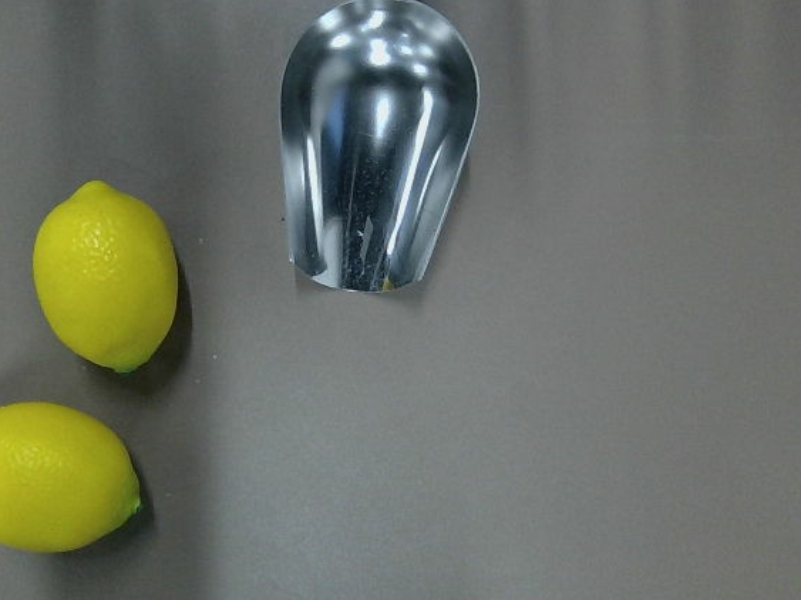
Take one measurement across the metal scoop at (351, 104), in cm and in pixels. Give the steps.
Physical size ≈ 9.7 cm
Opposite edges: (280, 104), (477, 104)
Apparent size = 477 − 280 = 197 px
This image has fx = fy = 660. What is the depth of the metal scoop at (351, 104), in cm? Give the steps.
Distance = focal length × physical size ÷ apparent size = 660 × 9.7 ÷ 197 = 32.5 cm
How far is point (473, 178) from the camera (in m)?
0.36
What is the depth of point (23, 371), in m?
0.36
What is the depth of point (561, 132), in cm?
36.4
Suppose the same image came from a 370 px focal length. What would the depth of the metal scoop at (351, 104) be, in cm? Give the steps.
Distance = focal length × physical size ÷ apparent size = 370 × 9.7 ÷ 197 = 18.2 cm
